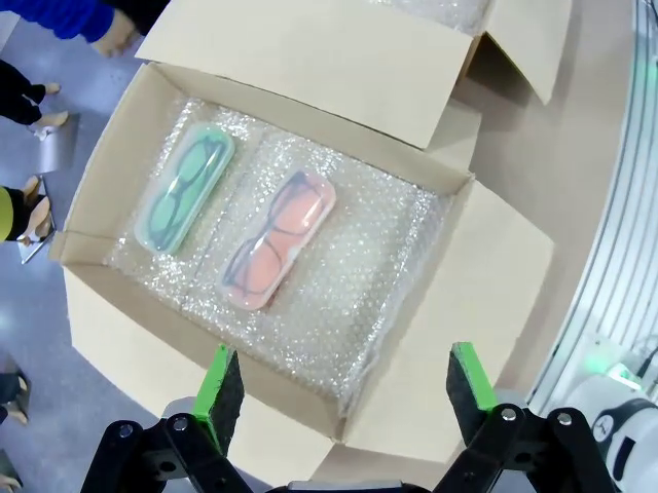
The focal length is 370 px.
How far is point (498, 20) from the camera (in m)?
0.28
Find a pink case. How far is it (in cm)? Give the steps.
Pixel: (279, 239)
Edges: (233, 303), (321, 177)
Size in pixels = √((321 − 233)² + (303 − 177)²) = 154 px
True size ≈ 17.4 cm
Distance from the camera = focal length × true size ÷ size in pixels = 370 × 17.4 ÷ 154 = 41.8 cm
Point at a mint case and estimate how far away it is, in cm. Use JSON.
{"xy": [186, 189], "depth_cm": 42.4}
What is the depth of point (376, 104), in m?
0.31
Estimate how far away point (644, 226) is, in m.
0.47
